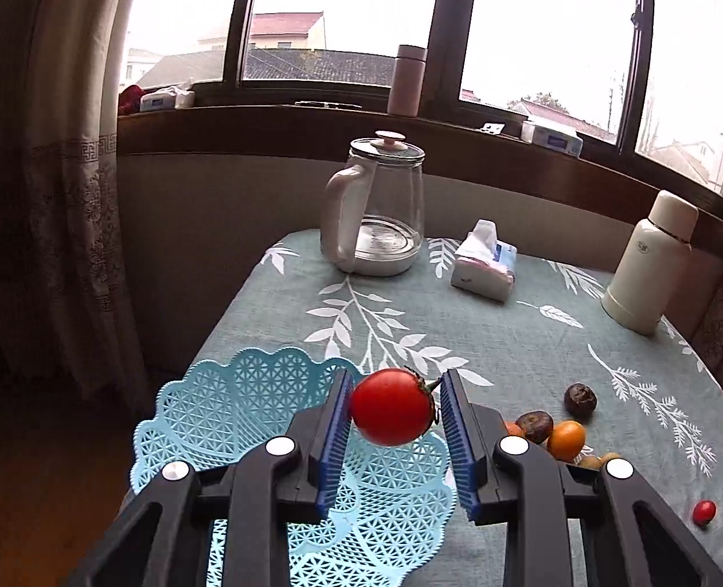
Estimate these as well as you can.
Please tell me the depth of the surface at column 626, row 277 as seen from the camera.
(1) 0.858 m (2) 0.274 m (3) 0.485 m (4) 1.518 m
3

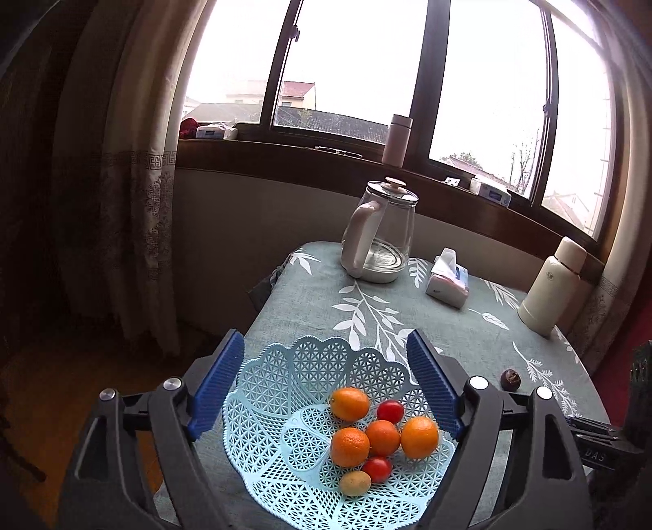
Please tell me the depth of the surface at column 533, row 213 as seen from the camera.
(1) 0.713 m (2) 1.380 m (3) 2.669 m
1

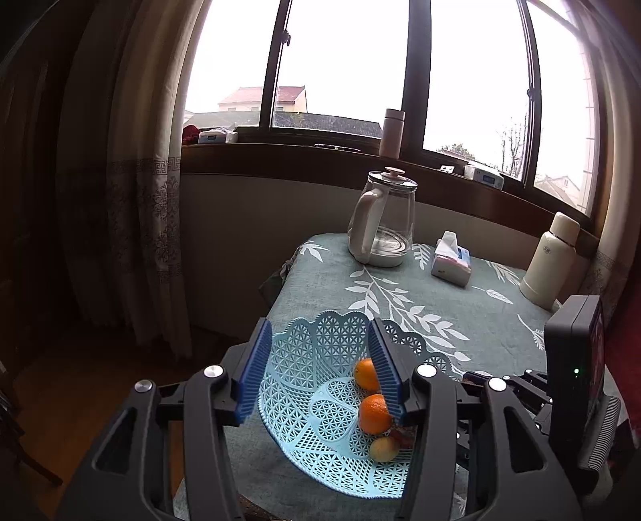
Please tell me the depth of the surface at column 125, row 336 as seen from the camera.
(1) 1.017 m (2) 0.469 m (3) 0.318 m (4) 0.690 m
1

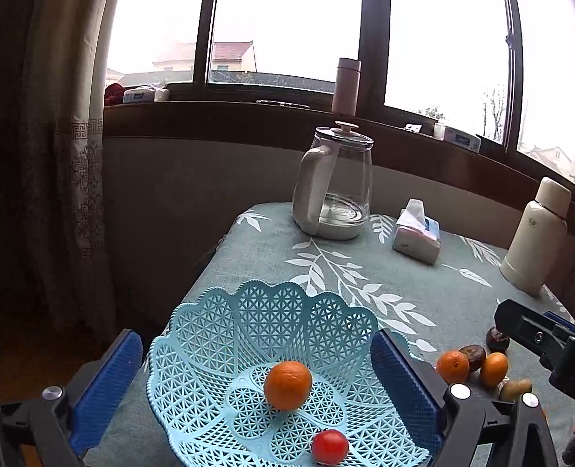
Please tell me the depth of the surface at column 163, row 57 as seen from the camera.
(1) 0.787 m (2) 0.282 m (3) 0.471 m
1

